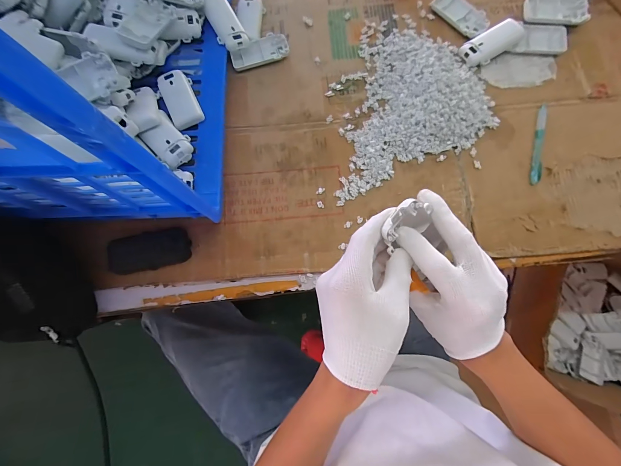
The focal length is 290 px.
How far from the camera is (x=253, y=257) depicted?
418 millimetres

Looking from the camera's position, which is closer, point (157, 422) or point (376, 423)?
point (376, 423)

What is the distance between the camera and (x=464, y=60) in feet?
1.505

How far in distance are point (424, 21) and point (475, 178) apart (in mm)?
279

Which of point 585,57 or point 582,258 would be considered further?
point 585,57

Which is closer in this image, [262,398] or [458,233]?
[458,233]

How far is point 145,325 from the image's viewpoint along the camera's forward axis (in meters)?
0.577

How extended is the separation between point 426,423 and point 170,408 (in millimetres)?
1072

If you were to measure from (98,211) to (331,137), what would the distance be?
13.22 inches

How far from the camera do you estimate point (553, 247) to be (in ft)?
1.335

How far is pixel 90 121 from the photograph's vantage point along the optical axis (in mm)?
182

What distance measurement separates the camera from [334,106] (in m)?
0.457

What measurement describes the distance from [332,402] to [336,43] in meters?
0.513

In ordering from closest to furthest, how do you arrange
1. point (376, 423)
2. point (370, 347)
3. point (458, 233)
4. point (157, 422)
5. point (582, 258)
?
point (370, 347) < point (458, 233) < point (376, 423) < point (582, 258) < point (157, 422)

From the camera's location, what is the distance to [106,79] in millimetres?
364

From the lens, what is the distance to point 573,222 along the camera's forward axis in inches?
16.21

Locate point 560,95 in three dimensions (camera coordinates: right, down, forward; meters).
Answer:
(0.387, -0.212, 0.449)

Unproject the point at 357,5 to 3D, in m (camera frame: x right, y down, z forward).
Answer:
(0.080, -0.387, 0.494)

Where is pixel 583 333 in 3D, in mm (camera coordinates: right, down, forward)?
(617, 226, 655)

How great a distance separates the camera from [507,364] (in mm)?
278

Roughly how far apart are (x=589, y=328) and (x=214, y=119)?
89.4 centimetres

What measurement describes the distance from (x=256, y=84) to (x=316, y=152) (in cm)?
15.3

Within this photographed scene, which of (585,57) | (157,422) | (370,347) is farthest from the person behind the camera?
(157,422)
